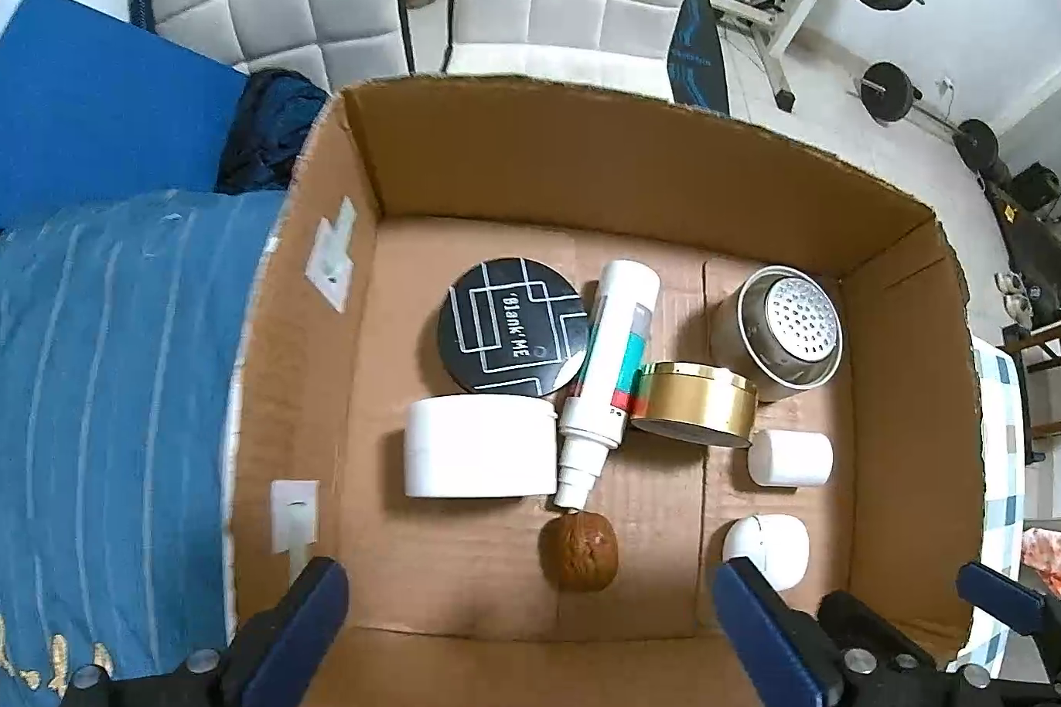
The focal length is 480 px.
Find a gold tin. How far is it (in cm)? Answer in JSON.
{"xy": [699, 404], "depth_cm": 20.6}
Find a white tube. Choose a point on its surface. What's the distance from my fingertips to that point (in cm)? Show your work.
Where the fingertips would meet: at (528, 546), depth: about 13.1 cm
White tube: at (595, 411), depth: about 22.2 cm
Ahead = object depth - fingertip depth = 22.2 - 13.1 = 9.1 cm
Right of the fingertips: about 3.1 cm
Down from the fingertips: about -4.0 cm
Total distance = sqrt(ahead^2 + right^2 + down^2) = sqrt(9.1^2 + 3.1^2 + (-4.0)^2) = 10.4 cm
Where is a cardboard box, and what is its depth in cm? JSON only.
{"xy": [458, 648], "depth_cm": 21.0}
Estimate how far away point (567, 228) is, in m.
0.260
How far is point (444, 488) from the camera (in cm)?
18.0
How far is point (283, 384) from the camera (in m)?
0.165
